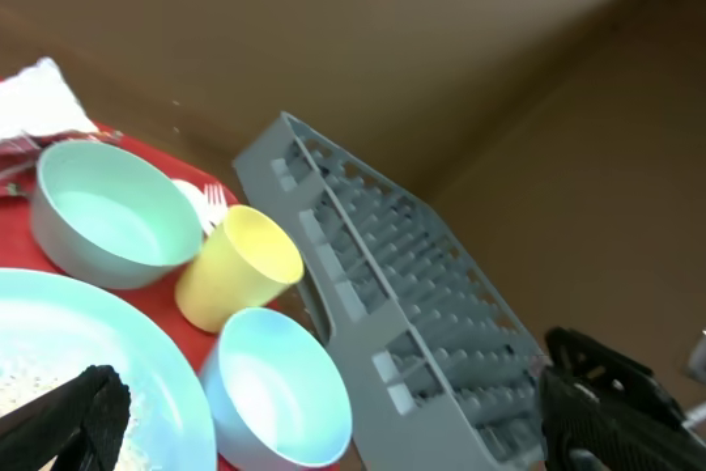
Q1. From which side should air be blown at the light blue plate at (8, 313) to move it toward the photo's middle, right or left?
A1. left

Q2. If the camera wanted to lean toward the light blue plate at (8, 313), which way would it lean, left or right?
A2. left

